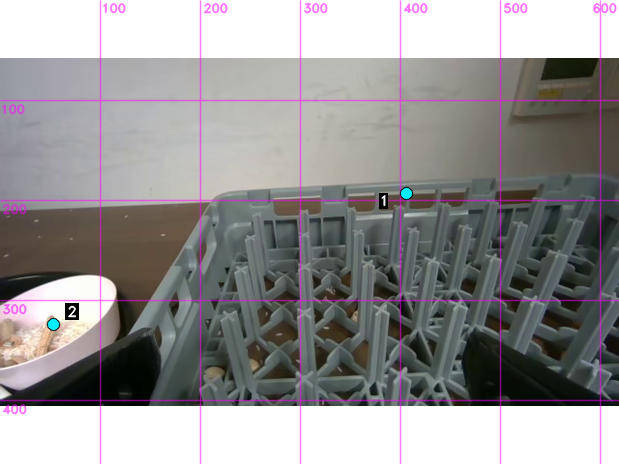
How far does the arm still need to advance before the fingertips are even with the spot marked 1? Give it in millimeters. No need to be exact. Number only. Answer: 316
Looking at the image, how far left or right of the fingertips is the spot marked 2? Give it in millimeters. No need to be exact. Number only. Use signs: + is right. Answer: -256
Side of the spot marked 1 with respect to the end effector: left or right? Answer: right
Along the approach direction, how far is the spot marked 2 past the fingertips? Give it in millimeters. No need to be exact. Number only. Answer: 172
